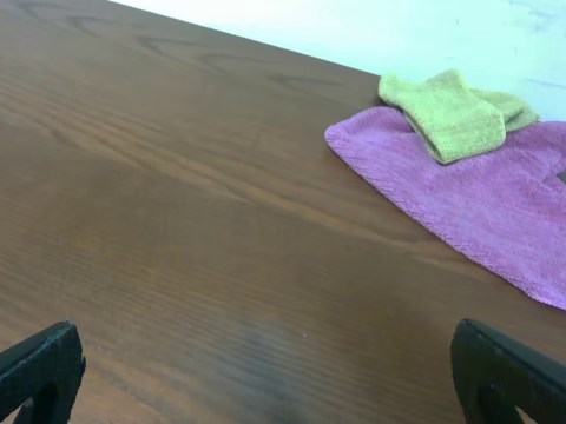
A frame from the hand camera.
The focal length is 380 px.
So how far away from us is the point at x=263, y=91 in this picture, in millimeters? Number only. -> 477
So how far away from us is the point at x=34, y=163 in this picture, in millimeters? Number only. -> 314
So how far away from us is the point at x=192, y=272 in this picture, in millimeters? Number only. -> 271
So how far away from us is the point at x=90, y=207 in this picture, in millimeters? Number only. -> 292
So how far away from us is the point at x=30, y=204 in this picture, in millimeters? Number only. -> 283
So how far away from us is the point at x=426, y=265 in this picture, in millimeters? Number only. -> 321
